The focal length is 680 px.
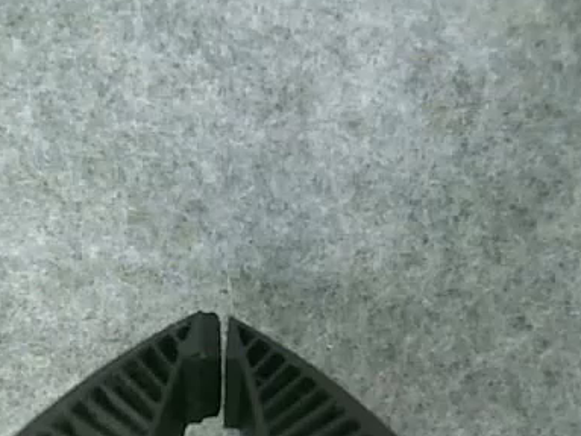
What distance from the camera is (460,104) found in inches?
5.68

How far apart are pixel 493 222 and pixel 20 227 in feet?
0.318

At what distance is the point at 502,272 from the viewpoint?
0.459 ft

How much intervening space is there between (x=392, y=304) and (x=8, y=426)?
80 millimetres

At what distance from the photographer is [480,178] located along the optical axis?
0.467ft

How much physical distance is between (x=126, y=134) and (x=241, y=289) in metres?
0.040

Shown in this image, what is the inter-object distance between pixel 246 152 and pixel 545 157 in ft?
0.202

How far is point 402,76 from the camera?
14.5 centimetres

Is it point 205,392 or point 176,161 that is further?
point 176,161

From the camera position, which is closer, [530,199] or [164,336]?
[164,336]

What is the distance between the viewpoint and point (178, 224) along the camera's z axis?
0.140 m

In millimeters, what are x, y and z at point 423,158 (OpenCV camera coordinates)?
(28, -12, 143)

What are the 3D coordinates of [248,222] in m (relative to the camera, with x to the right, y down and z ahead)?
(-0.009, 0.001, 0.140)

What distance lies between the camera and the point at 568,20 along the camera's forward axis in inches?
5.78

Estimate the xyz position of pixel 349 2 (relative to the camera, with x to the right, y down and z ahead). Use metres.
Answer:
(0.013, -0.046, 0.147)

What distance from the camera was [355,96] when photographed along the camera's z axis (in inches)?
5.67

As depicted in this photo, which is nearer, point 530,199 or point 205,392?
point 205,392

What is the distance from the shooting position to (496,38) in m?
0.146

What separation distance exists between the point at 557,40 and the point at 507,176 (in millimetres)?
31

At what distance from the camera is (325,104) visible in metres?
0.144

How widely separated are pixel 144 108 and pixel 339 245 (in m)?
0.050
